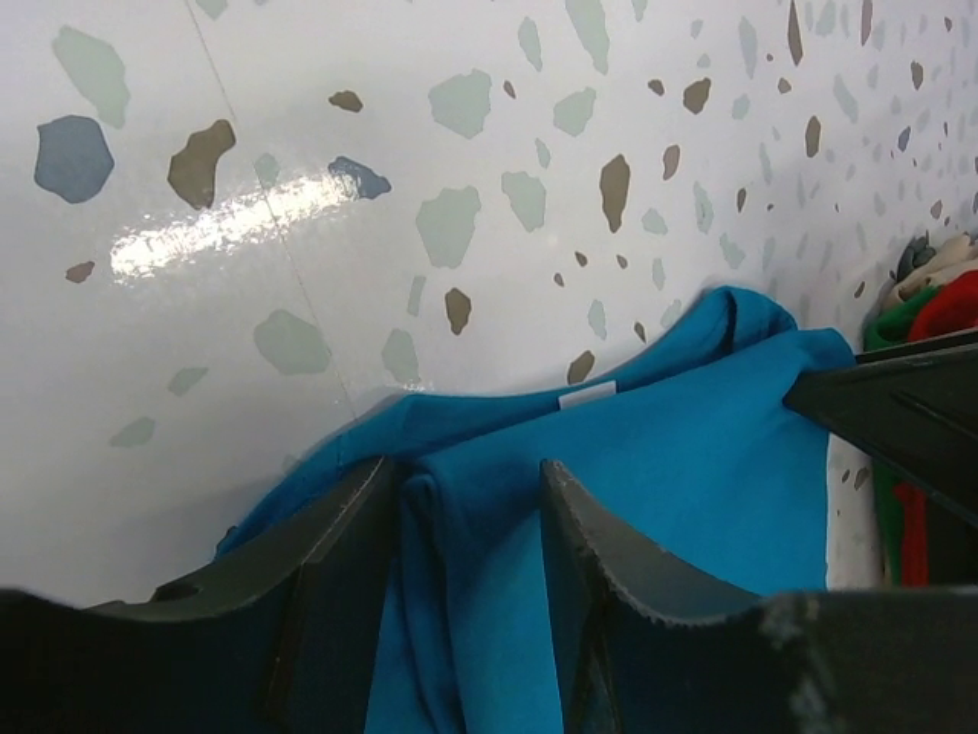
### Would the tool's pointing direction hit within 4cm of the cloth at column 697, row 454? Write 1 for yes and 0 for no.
0

